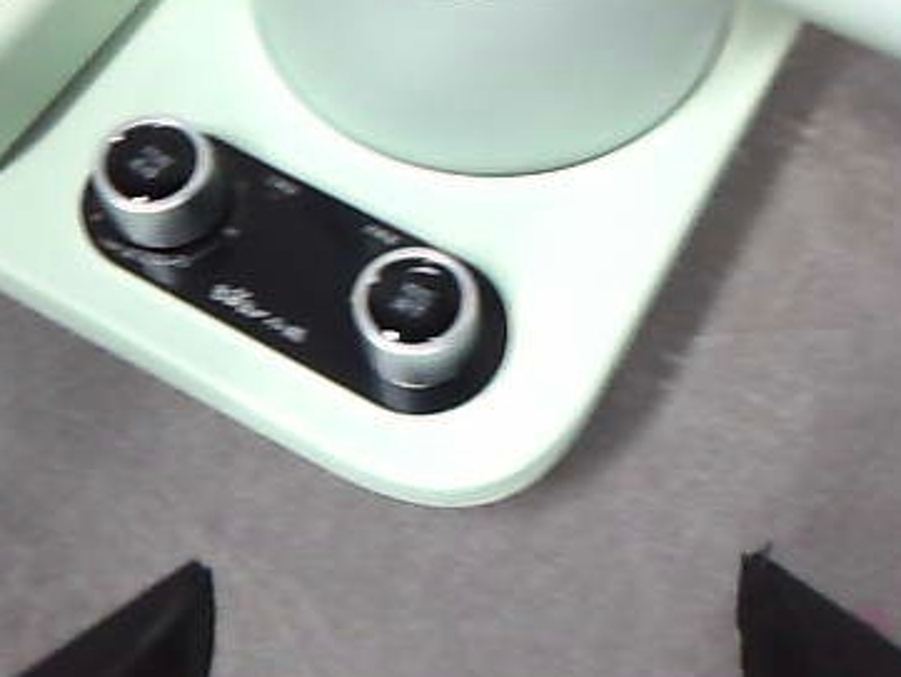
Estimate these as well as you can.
how far forward along the gripper's axis is the knob located at (158,178) relative to the finger tips
Approximately 20.2 centimetres
Is the knob located at (158,178) on the gripper's right or left side?
Left
